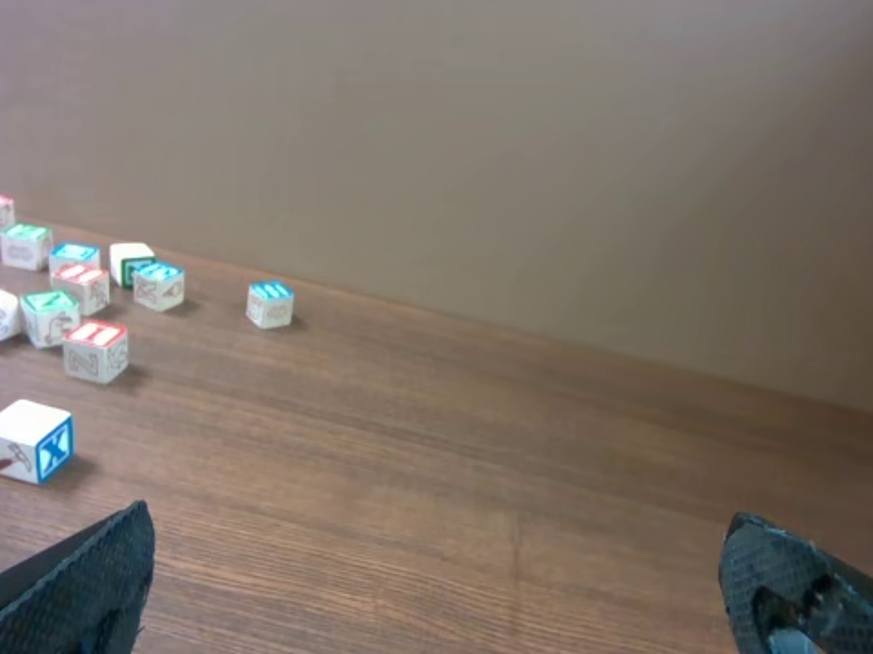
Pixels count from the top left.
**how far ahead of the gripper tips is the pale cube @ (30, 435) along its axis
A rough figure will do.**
0.18 m

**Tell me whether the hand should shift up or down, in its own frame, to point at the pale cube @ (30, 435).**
Down

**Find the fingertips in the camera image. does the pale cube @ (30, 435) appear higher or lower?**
Higher

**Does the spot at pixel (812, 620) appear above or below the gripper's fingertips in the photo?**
Below

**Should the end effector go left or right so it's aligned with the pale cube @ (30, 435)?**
Left

